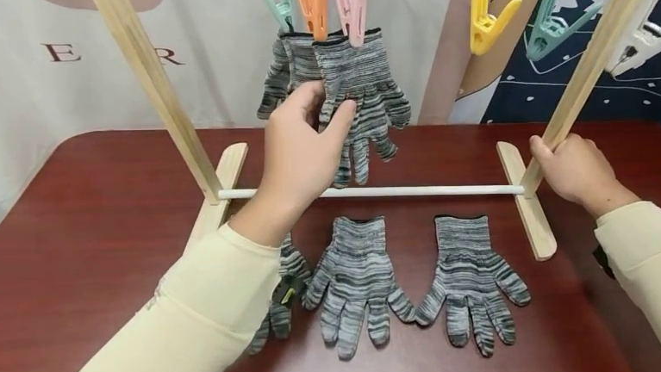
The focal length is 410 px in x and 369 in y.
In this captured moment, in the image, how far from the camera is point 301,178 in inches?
13.93

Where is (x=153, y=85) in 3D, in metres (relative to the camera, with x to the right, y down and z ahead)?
(-0.161, -0.105, 0.403)

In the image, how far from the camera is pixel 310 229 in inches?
21.55

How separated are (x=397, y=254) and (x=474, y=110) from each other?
30.8cm

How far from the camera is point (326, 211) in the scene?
577 mm

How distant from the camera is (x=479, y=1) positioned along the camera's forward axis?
251mm

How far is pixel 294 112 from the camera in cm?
35.7

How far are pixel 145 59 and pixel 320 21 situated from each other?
0.157 metres

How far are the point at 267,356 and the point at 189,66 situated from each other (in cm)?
41.3

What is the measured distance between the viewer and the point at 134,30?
0.360 metres

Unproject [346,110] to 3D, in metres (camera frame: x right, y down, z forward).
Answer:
(0.015, -0.079, 0.381)

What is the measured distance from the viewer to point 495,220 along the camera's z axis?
1.765ft

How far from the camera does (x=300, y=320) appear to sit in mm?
466

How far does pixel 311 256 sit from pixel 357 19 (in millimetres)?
310

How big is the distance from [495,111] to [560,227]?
241 millimetres

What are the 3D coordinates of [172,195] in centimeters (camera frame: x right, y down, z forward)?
(-20.8, 1.1, 60.2)

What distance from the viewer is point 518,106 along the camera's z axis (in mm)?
630

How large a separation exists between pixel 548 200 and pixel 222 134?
0.549 m
